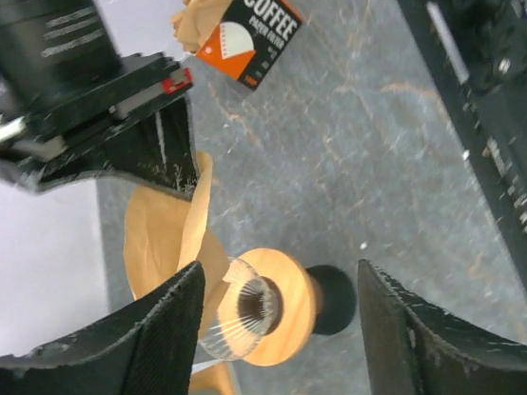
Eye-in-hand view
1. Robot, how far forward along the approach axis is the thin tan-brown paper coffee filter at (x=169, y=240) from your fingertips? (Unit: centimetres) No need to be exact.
7 cm more.
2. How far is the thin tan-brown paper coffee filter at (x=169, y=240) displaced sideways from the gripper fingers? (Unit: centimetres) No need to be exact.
It's 7 cm left.
